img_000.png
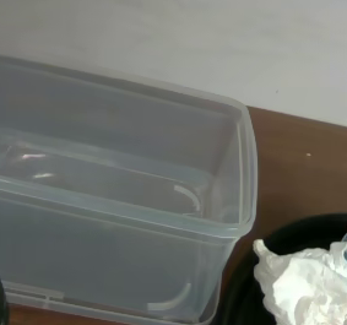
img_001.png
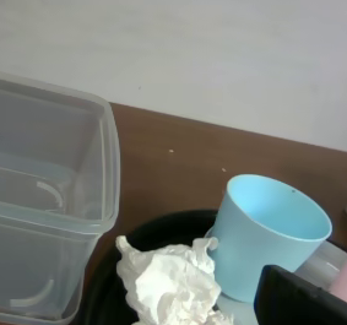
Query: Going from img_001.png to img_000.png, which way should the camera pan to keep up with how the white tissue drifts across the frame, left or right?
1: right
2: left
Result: 1
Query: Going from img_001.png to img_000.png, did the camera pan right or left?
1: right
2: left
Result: 2
